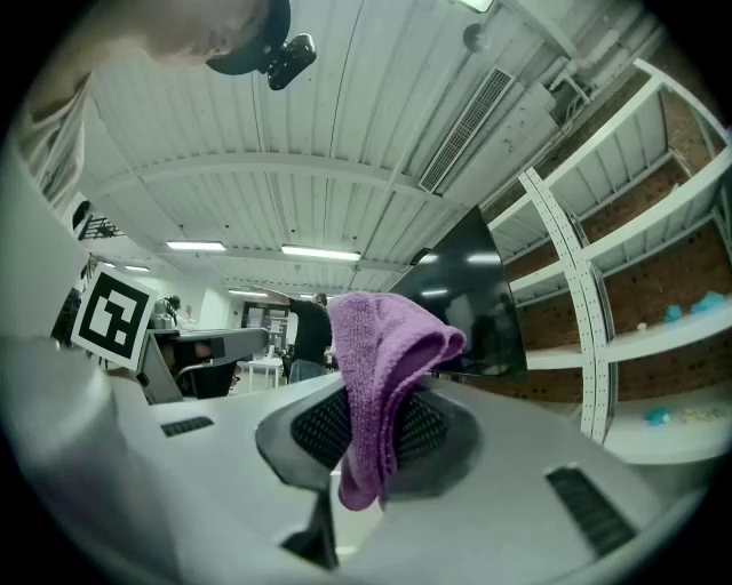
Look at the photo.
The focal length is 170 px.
[request] Which is farther from the spot the photo was taken from, the spot at (253,163) or the TV screen located at (475,303)?
a. the spot at (253,163)
b. the TV screen located at (475,303)
[reply] a
[request] Which is farther from the spot the photo was taken from, the spot at (383,262) or the spot at (271,201)?
a. the spot at (271,201)
b. the spot at (383,262)
[reply] b
[request] Which is farther from the spot the photo was taken from, the spot at (316,251) or the spot at (360,198)?
a. the spot at (360,198)
b. the spot at (316,251)
[reply] b
[request] What is the Euclidean distance between the TV screen located at (475,303) and the spot at (383,262)?
a. 3.00 meters
b. 4.80 meters
[reply] a
[request] camera to the spot at (352,223) distance pls
a. 2.46 meters
b. 9.22 meters
c. 4.76 meters
[reply] a
